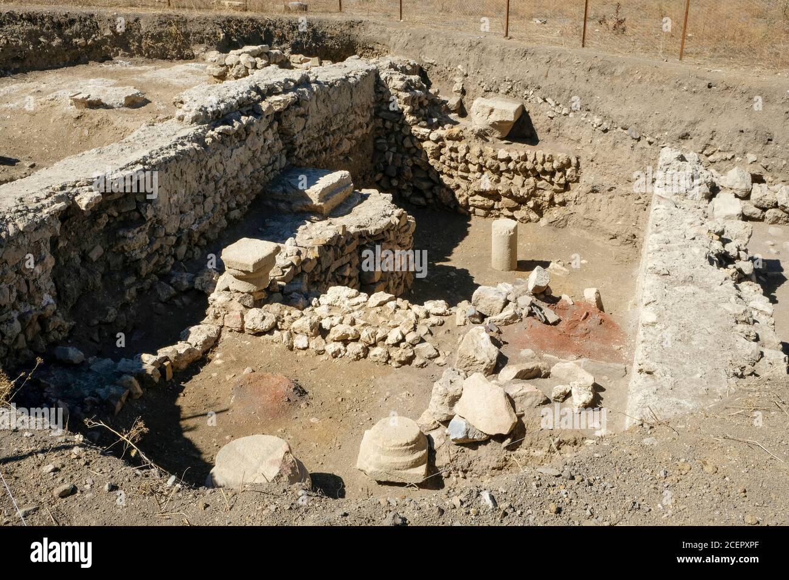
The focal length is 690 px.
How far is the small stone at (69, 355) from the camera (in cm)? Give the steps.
Edge pixels: (54, 354), (85, 356)
Real span ≈ 29.4 cm
Span in the image = √((85 − 54)² + (356 − 354)²) = 31 px
Depth = focal length × real span ÷ span in the image = 690 × 29.4 ÷ 31 = 654.4 cm
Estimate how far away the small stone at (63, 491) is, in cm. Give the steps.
Edge pixels: (53, 495), (75, 486)
Real span ≈ 15.1 cm
Span in the image = √((75 − 53)² + (495 − 486)²) = 24 px
Depth = focal length × real span ÷ span in the image = 690 × 15.1 ÷ 24 = 434.1 cm
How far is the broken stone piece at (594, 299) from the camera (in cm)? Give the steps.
Edge pixels: (593, 287), (599, 311)
Real span ≈ 34.3 cm
Span in the image = √((599 − 593)² + (311 − 287)²) = 25 px
Depth = focal length × real span ÷ span in the image = 690 × 34.3 ÷ 25 = 946.7 cm
